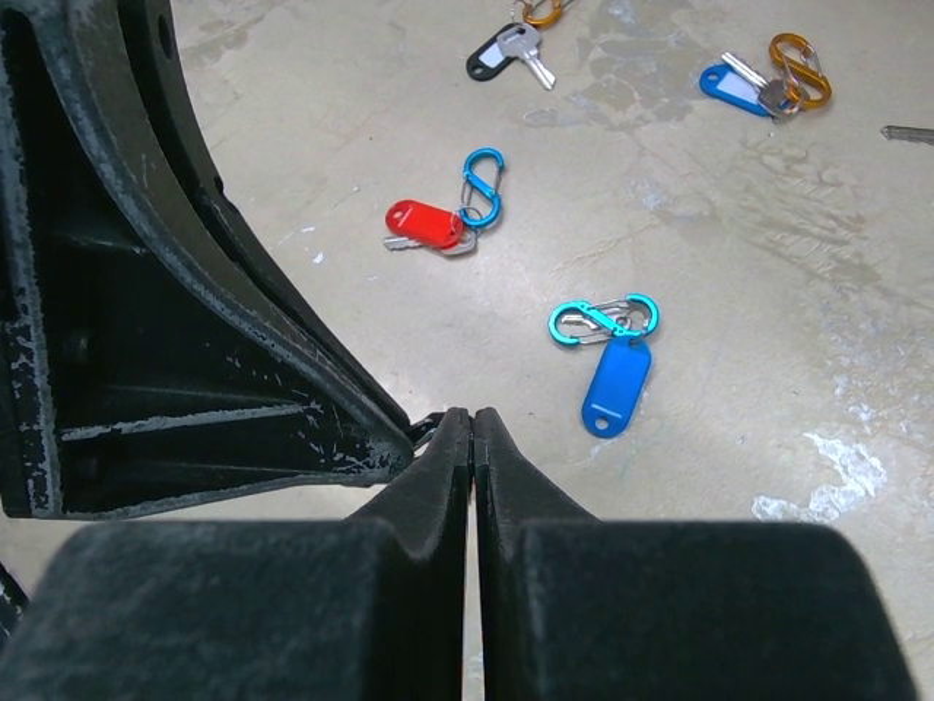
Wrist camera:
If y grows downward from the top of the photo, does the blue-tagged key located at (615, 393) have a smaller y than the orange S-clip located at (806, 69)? No.
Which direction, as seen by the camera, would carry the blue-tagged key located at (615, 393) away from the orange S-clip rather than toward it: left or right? Left.
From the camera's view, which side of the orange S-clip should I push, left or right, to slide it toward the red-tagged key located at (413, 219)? Right.
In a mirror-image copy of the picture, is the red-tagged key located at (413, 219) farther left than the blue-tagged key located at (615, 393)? No.
